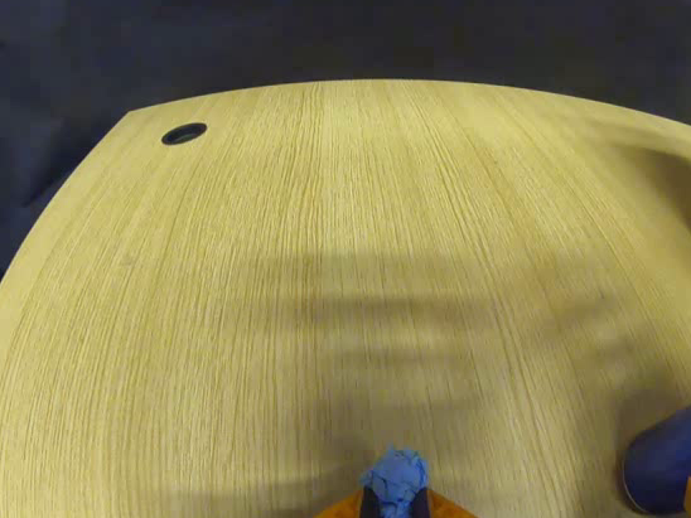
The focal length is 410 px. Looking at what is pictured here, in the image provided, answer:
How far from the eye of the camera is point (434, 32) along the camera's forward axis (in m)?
0.389

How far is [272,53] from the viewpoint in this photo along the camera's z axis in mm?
401

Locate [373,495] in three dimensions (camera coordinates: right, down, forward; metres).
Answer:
(0.007, 0.087, 0.109)

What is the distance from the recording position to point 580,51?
15.53 inches

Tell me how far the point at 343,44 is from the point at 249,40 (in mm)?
105

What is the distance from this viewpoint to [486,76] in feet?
1.424

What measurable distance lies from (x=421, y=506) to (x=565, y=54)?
557mm

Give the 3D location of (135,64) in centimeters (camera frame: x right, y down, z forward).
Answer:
(-24.9, -26.9, 37.6)

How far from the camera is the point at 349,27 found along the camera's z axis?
38.3 cm

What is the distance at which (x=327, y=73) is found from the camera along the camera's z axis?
0.427m

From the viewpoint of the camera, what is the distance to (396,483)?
0.358 ft

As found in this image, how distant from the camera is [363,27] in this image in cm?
38.3

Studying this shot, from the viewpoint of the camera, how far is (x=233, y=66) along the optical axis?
406mm

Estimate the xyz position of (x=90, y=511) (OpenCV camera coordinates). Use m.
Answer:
(-0.170, 0.164, 0.167)
